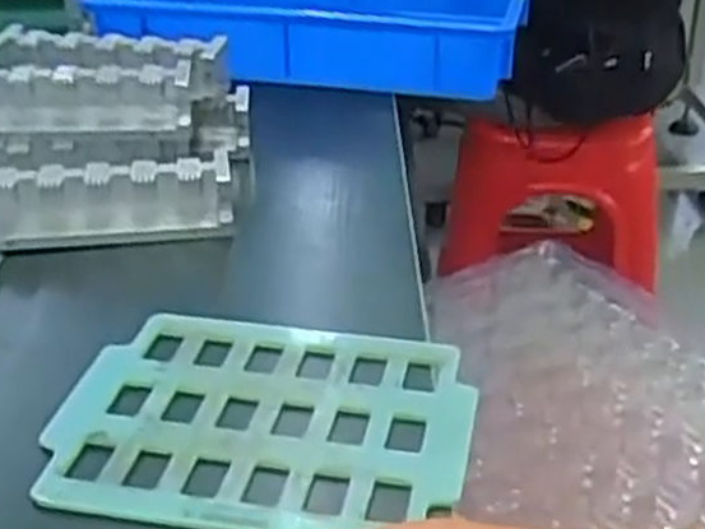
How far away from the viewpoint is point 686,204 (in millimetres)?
2476

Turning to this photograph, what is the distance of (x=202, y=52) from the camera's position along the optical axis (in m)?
0.842

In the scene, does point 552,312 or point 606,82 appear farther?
point 606,82

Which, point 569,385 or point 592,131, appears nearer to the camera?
point 569,385

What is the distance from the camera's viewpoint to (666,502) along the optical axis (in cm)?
78.2

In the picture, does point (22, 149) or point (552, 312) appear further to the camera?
point (552, 312)

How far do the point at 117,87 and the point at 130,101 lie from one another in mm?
14

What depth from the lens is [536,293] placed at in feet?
3.427

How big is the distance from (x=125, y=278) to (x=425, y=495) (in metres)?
0.354

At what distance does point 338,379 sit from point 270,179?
33.0 cm

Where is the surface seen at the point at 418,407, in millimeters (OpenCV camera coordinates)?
(38, 81, 571)

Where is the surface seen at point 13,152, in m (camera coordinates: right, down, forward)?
(-0.258, -0.084, 0.787)

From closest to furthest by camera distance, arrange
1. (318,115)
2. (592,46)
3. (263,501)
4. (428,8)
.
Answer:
(263,501), (318,115), (428,8), (592,46)

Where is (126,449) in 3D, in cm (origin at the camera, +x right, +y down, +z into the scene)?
(-12.1, 9.9, 54.1)

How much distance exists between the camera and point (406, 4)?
4.207 feet

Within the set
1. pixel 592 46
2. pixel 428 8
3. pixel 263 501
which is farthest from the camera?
pixel 592 46

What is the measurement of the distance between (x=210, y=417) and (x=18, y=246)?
0.255 m

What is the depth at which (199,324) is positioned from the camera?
2.119 ft

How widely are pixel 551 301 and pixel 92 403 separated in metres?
0.586

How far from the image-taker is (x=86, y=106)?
812 mm

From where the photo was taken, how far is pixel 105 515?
0.501m

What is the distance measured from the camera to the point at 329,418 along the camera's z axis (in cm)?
56.4

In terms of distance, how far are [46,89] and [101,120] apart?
1.95 inches
